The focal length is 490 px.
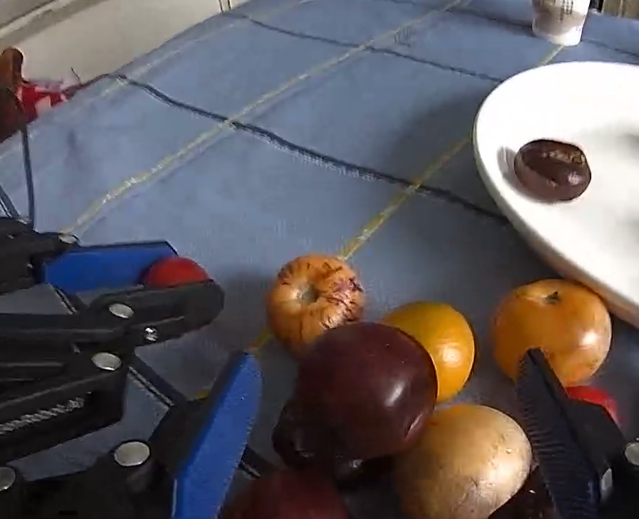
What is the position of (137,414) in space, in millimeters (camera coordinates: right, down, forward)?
(-77, 64, 186)

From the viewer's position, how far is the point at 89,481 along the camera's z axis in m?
0.069

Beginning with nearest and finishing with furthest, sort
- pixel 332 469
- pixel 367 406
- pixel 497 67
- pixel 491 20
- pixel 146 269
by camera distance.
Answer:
1. pixel 367 406
2. pixel 332 469
3. pixel 146 269
4. pixel 497 67
5. pixel 491 20

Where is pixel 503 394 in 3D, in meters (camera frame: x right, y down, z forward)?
(0.068, 0.051, 0.169)

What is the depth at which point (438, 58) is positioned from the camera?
0.398 metres

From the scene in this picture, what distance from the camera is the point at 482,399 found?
6.63 inches

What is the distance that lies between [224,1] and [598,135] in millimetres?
1466

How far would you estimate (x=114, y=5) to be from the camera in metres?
1.151

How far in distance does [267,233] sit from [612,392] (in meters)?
0.181

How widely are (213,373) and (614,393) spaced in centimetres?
16.2

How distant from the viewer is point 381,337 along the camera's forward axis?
0.131m

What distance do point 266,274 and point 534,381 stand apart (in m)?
0.155

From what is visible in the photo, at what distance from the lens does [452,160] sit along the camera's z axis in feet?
0.919

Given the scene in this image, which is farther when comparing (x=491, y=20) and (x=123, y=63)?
(x=123, y=63)

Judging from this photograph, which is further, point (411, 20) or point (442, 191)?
point (411, 20)

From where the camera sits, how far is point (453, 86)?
0.354 m

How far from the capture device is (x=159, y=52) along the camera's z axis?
0.460 meters

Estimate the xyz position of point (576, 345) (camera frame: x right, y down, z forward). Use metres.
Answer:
(0.084, 0.030, 0.145)

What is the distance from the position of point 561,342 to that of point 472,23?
438 millimetres

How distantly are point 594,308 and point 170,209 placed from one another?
0.755ft

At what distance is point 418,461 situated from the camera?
0.431 ft

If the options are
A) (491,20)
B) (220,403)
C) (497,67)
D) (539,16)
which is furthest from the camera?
(491,20)

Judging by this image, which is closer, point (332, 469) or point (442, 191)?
point (332, 469)
